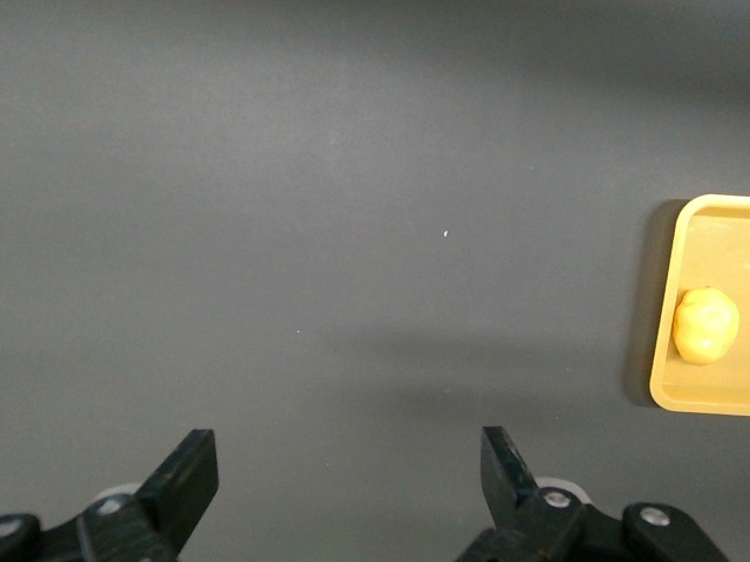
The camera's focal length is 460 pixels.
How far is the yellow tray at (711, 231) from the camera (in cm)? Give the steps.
Physical size ~ 26.3 cm
Opposite edges: (700, 197), (700, 411)
Size in the image = 411 - 197 = 214 px
Distance from the camera = focal length * physical size / size in the image = 460 * 26.3 / 214 = 56.5 cm
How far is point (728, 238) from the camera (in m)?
0.544
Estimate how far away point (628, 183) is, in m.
0.537
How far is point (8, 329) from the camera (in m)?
0.566
